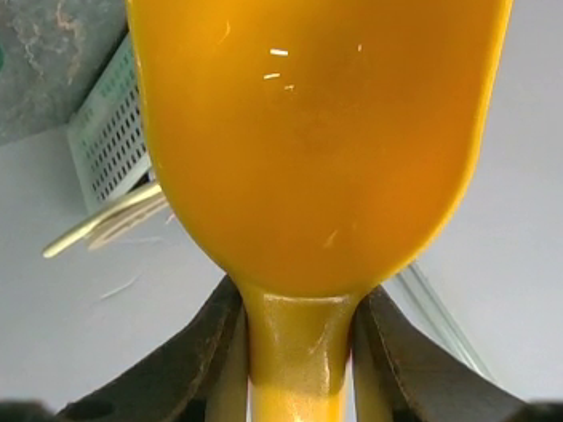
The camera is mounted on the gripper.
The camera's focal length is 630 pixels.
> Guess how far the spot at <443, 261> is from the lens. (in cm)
84.1cm
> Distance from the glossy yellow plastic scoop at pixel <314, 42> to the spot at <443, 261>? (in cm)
78.7cm
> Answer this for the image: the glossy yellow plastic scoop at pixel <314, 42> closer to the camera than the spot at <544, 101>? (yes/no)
Yes
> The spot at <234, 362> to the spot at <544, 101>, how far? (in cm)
65.9cm
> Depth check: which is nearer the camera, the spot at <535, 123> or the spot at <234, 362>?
The spot at <234, 362>
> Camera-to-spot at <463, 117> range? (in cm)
9.7cm
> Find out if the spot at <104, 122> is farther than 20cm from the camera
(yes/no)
Yes
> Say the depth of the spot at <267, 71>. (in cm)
9.2cm
